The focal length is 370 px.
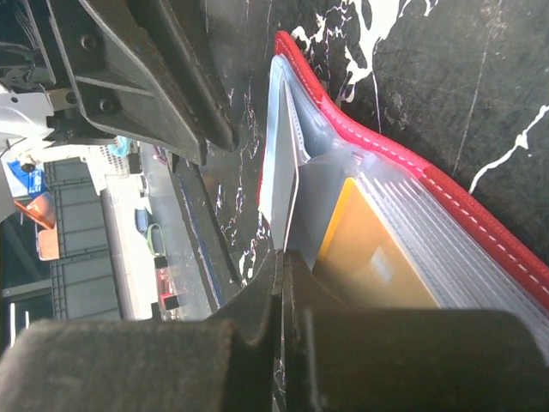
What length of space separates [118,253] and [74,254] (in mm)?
269

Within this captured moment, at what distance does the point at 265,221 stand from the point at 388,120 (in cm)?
12.9

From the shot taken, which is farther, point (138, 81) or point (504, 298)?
point (138, 81)

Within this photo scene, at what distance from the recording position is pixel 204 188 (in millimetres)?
403

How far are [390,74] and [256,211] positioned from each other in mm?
146

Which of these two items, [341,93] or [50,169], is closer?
[341,93]

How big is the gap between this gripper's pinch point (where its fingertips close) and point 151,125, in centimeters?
8.8

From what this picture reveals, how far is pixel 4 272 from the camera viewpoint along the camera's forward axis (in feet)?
8.658

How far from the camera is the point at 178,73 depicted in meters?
0.164

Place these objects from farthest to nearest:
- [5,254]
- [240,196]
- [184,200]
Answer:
[5,254], [184,200], [240,196]

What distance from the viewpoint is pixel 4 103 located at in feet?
1.397

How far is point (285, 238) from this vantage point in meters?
0.142

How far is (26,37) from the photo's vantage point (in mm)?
258

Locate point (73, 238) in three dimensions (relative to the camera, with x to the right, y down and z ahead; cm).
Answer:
(-132.6, 21.3, 249.7)

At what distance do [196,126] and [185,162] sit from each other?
13.10 inches

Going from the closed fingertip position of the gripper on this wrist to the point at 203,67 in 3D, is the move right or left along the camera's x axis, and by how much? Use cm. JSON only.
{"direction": "left", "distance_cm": 3.5}

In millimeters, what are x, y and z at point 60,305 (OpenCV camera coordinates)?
(-1276, 592, 2252)

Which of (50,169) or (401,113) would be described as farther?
(50,169)

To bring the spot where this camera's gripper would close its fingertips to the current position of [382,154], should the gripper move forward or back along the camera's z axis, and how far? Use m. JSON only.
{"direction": "back", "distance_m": 0.044}

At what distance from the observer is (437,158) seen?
0.100 metres

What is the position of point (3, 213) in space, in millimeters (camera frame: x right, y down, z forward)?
(-777, 21, 1092)

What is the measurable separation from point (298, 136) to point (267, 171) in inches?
1.76

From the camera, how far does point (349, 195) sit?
108 millimetres

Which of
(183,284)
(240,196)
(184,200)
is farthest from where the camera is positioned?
(183,284)

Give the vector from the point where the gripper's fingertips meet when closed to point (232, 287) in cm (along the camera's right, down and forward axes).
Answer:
(-4.4, 5.8, 20.8)

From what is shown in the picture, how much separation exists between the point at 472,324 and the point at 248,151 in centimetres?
21.4

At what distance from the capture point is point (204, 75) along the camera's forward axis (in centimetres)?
16.0
